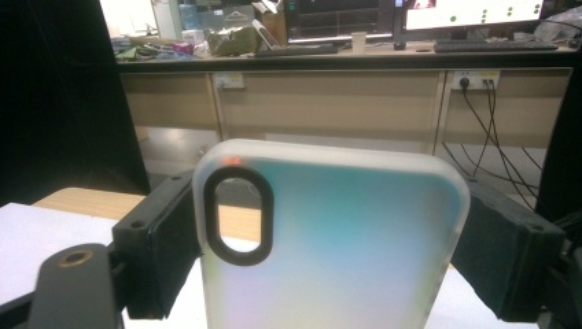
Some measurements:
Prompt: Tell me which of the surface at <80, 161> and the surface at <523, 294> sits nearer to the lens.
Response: The surface at <523, 294>, it seems.

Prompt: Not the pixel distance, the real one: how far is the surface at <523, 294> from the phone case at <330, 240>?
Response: 49 millimetres

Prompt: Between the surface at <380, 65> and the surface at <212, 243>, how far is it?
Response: Approximately 1218 millimetres.

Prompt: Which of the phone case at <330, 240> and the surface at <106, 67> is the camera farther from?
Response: The surface at <106, 67> is the farther one.

